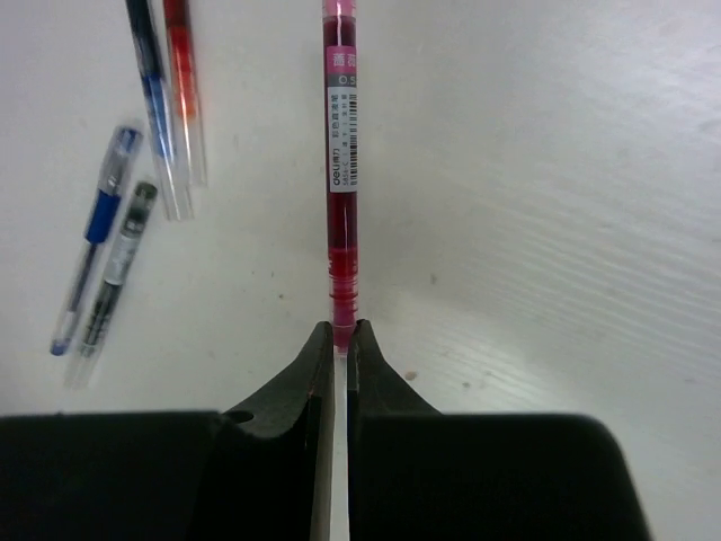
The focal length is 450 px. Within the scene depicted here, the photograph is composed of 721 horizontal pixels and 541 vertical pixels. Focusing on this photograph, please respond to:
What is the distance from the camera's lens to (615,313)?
0.17 metres

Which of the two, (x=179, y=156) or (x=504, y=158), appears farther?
(x=179, y=156)

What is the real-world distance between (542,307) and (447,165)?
0.07 m

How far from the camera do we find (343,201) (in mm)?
129

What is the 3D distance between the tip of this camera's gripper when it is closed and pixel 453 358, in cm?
6.6

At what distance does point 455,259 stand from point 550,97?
0.07 m

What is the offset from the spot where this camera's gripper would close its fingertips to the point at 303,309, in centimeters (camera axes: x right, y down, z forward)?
(-2.3, -0.2, 6.1)

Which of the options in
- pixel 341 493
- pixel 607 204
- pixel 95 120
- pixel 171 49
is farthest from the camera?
pixel 95 120

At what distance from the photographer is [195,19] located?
191 mm

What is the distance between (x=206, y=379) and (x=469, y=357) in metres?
0.14

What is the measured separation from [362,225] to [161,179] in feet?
0.34

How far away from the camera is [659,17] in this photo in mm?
144

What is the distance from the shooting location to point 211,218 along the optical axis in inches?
8.38

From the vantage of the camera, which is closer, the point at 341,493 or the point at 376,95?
the point at 341,493

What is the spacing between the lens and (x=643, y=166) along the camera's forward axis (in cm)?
15.5

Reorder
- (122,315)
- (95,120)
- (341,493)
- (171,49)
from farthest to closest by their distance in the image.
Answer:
1. (122,315)
2. (95,120)
3. (171,49)
4. (341,493)

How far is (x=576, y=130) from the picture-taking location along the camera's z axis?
6.25 inches

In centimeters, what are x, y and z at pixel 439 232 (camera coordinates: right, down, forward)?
(3.2, -1.7, 18.2)

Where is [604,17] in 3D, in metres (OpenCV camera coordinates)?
(0.081, -0.086, 0.148)

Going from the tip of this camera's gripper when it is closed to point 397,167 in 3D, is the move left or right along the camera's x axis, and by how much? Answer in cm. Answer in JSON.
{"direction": "right", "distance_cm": 1.9}

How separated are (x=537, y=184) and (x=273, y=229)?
0.11 meters

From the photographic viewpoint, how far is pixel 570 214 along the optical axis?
16.6 cm

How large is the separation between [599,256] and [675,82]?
2.45 inches

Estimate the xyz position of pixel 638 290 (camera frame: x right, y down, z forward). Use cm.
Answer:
(10.3, 0.6, 16.5)

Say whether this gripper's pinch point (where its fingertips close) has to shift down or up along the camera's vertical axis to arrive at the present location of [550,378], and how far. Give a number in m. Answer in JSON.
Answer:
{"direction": "down", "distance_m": 0.024}

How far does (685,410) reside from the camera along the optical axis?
170 millimetres
